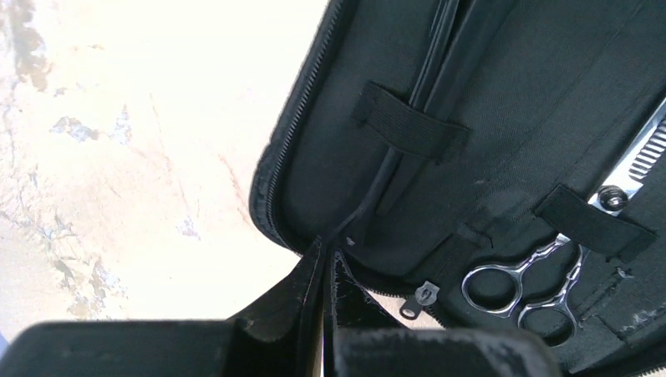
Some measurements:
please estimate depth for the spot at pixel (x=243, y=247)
220 millimeters.

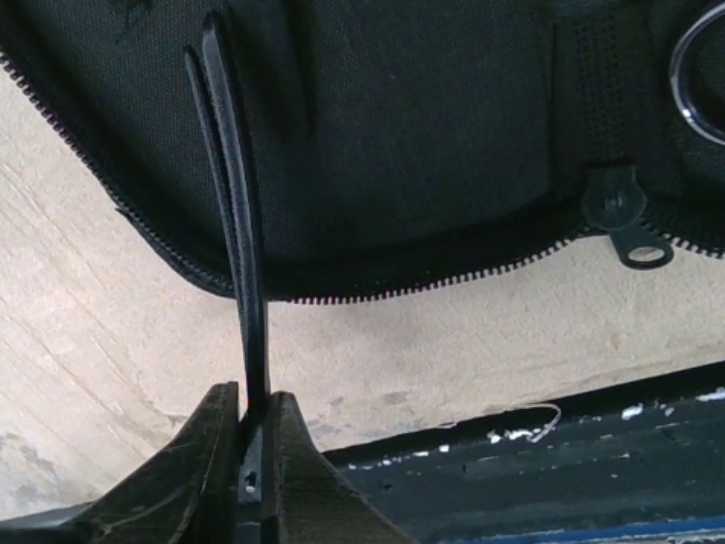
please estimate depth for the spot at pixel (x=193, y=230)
146 millimeters.

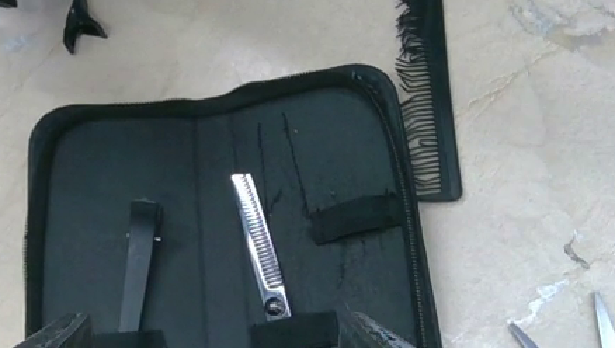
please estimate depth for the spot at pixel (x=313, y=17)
342 millimeters.

